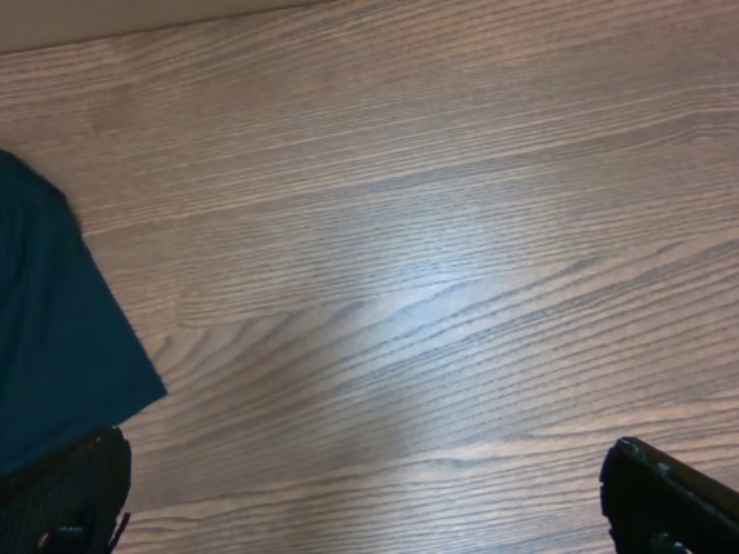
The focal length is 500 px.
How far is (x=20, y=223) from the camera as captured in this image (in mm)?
379

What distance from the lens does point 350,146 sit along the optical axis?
40.2 centimetres

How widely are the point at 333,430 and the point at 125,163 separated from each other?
0.869 feet

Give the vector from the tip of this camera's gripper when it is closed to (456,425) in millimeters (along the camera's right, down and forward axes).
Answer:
(65, 76, 275)

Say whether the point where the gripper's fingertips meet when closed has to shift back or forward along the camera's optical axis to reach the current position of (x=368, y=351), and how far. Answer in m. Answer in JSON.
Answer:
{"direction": "forward", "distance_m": 0.282}

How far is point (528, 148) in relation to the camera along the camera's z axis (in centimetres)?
40.4

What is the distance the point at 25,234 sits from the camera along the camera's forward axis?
1.241 feet

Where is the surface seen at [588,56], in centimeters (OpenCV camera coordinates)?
(18.4, -18.6, 41.8)

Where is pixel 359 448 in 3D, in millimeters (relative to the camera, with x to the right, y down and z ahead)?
(-7, 126, 367)

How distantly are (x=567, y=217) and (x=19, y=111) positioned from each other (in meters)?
0.450

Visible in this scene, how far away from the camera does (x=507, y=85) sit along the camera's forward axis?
1.353ft

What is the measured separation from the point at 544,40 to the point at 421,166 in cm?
15.5

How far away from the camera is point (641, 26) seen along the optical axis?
1.386 ft

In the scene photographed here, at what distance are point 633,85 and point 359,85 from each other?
0.228 m

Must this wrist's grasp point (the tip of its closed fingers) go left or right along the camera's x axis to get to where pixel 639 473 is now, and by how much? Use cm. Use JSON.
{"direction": "right", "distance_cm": 4.6}

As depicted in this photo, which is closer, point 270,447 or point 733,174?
point 270,447

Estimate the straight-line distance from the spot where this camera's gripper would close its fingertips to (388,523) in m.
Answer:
0.301

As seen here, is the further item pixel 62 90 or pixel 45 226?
pixel 62 90

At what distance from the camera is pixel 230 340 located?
1.237 ft

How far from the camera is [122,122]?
0.402 meters

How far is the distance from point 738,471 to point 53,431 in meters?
0.506

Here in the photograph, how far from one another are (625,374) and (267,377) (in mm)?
271

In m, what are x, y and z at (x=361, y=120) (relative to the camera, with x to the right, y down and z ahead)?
(-0.007, -0.127, 0.406)

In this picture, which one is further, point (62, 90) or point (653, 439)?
point (62, 90)

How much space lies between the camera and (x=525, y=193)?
1.307 feet
